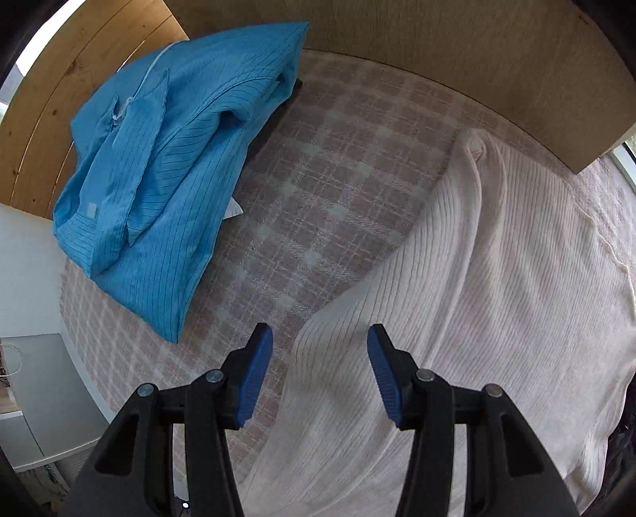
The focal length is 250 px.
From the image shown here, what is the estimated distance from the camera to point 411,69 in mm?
158

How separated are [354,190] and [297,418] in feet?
0.558

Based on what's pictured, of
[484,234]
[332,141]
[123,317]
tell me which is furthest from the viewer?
[123,317]

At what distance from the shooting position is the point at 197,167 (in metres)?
0.136

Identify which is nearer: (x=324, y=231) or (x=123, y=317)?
(x=324, y=231)

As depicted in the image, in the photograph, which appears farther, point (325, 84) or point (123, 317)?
point (123, 317)

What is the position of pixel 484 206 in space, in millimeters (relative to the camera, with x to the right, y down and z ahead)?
(112, -40, 136)

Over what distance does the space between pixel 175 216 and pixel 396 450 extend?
0.227 metres

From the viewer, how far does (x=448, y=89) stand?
0.153 m

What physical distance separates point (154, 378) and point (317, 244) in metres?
0.230

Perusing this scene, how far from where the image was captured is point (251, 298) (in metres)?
0.179

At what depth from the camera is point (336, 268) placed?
16.5cm

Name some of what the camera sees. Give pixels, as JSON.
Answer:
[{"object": "brown board", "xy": [437, 48]}]

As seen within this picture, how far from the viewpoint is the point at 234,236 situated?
0.610 feet

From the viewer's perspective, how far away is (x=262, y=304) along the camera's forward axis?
17.6 centimetres

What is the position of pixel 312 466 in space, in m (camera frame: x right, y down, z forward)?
(-0.006, 0.157, 0.144)

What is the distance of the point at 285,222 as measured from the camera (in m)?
0.176

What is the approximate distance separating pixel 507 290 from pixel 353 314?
0.107 meters
